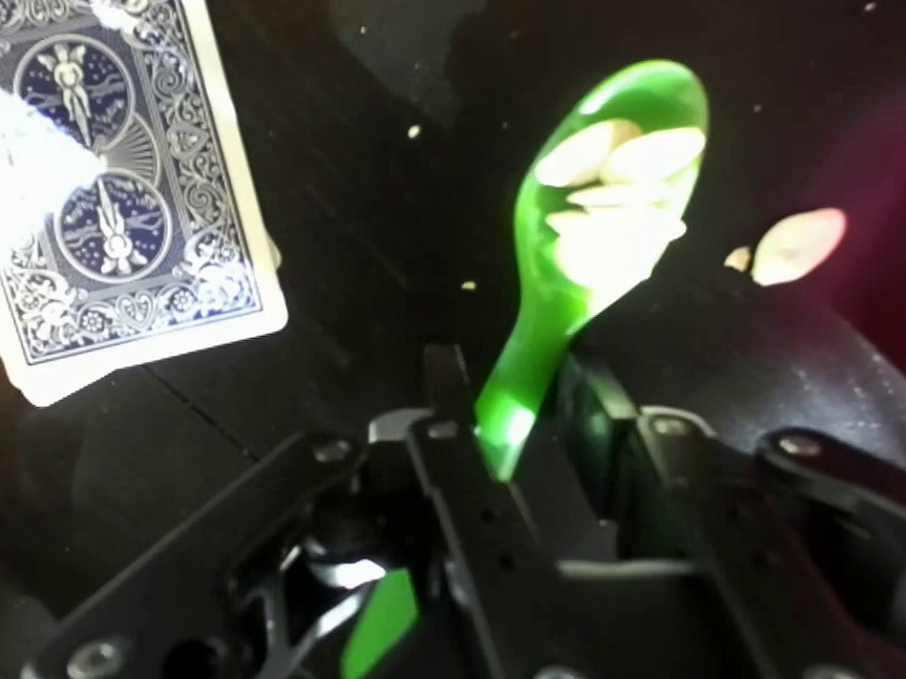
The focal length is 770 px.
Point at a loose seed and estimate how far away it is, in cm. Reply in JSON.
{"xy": [799, 246], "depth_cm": 17.0}
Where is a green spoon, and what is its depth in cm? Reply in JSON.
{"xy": [541, 333], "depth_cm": 15.7}
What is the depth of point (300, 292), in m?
0.17
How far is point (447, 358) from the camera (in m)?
0.16
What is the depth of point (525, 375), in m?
0.16
